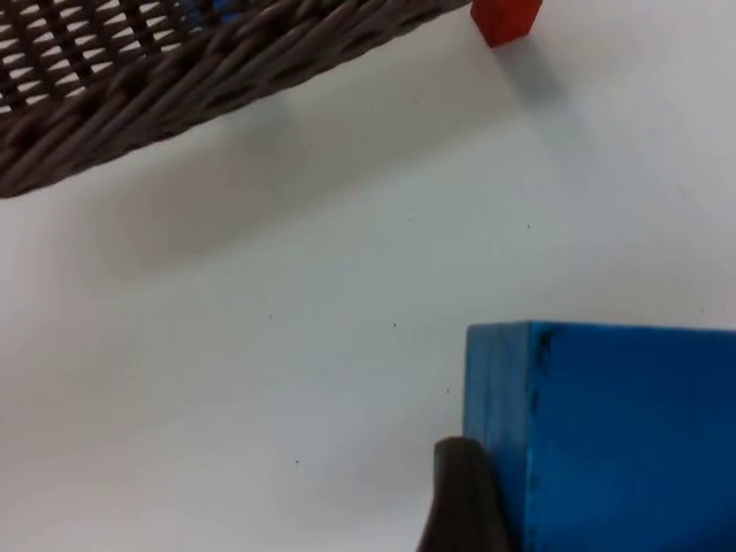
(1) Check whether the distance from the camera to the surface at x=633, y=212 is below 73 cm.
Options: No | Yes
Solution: Yes
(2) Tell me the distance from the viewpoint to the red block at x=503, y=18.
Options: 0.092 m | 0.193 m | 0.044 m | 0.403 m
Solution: 0.403 m
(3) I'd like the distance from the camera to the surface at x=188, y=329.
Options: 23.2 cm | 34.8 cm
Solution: 34.8 cm
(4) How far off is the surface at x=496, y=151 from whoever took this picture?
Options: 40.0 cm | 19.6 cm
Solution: 40.0 cm
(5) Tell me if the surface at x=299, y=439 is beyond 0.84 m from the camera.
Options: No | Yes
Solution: No
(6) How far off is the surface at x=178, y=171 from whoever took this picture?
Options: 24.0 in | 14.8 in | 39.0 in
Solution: 14.8 in
